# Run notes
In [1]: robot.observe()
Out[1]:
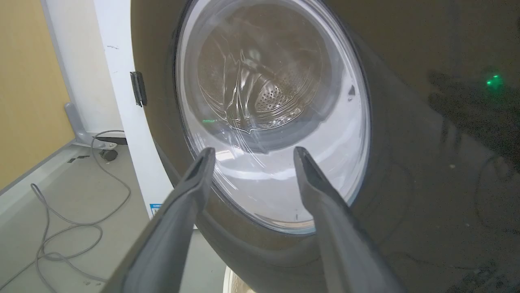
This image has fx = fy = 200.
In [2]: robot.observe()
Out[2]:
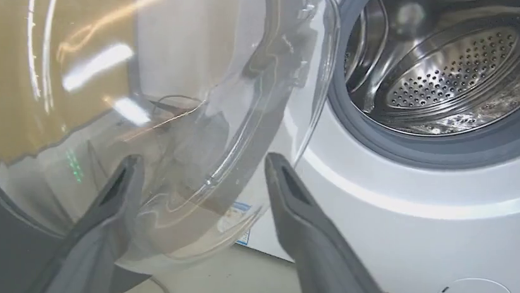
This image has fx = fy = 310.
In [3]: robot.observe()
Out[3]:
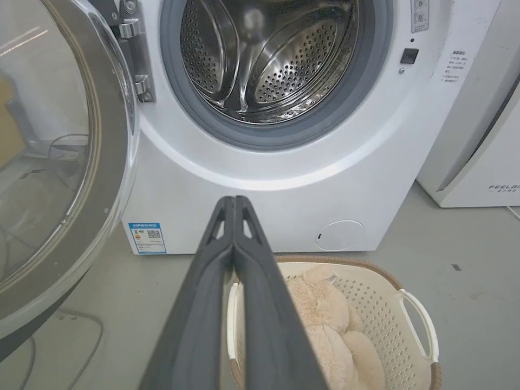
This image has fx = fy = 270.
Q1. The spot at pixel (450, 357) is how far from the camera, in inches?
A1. The camera is 21.1 in from the spot at pixel (450, 357).

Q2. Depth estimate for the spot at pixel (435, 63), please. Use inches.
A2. 16.0 in from the camera.

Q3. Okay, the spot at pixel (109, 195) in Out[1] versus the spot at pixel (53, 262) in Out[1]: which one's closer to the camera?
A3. The spot at pixel (53, 262) in Out[1], I think.

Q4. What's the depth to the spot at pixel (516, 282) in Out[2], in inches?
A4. Around 22.5 in.

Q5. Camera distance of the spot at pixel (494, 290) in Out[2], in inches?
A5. It's roughly 23.3 in from the lens.

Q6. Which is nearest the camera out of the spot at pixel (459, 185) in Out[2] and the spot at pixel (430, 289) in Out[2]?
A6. That would be the spot at pixel (459, 185) in Out[2].

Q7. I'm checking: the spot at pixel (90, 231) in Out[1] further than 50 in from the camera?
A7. No

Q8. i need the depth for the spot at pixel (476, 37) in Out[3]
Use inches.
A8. Roughly 15.1 in.

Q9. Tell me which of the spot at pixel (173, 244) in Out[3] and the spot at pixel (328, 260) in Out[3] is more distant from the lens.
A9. The spot at pixel (173, 244) in Out[3] is deeper.

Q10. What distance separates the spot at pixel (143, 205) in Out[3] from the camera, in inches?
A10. It's about 20.8 in away.

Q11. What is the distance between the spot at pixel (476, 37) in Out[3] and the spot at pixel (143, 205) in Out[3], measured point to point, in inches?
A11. I get 24.7 in.

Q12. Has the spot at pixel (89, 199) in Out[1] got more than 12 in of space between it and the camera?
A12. Yes

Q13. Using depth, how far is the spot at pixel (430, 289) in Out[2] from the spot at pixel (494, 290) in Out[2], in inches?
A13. Just about 4.0 in.

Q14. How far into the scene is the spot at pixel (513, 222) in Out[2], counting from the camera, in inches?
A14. I'd say 20.4 in.

